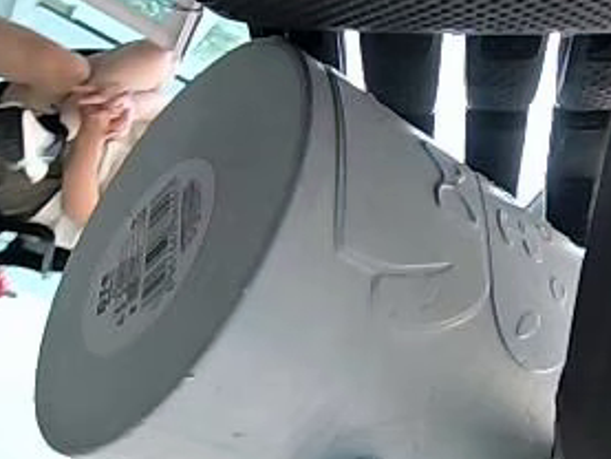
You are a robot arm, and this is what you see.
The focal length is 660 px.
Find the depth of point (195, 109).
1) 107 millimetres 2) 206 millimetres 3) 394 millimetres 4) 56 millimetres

1

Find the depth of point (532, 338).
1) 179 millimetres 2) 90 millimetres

2

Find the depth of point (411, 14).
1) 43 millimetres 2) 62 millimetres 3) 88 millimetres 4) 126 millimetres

3

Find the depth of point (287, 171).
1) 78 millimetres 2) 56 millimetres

1

